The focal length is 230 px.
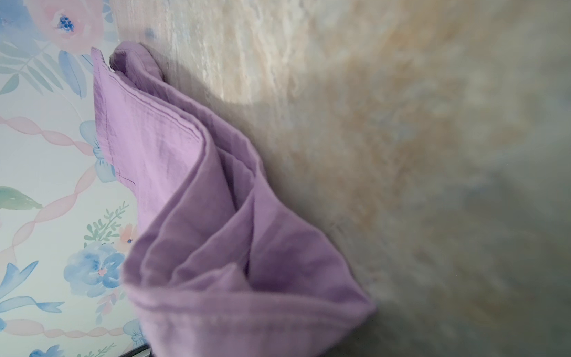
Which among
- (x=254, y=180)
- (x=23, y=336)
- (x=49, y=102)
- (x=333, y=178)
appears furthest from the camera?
(x=23, y=336)

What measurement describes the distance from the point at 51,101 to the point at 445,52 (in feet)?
2.244

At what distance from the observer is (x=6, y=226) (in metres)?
0.442

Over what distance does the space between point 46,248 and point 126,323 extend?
0.306 m

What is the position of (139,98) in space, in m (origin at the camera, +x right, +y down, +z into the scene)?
(-0.098, -0.049, 0.150)

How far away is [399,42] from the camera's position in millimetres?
43

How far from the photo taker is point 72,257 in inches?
20.72

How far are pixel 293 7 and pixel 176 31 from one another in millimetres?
110

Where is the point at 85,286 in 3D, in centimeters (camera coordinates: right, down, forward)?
(-52.0, 26.2, 55.9)

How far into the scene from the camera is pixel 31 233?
469mm

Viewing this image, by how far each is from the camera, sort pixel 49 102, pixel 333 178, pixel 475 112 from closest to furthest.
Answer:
1. pixel 475 112
2. pixel 333 178
3. pixel 49 102

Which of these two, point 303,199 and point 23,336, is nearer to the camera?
point 303,199

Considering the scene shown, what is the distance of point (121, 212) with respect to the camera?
1.897ft

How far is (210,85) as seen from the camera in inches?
4.46

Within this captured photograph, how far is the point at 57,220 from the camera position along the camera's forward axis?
0.495m

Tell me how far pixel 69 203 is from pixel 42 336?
332 millimetres

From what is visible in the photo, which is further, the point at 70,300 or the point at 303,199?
the point at 70,300

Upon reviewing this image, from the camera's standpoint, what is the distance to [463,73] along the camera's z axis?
3.7 cm

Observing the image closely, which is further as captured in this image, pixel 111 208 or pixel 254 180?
pixel 111 208

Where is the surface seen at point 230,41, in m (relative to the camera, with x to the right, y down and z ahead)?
(-0.022, -0.050, 0.091)

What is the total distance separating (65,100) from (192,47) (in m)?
0.563

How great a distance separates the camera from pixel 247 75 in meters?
0.085

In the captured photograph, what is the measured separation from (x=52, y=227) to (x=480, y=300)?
0.728m
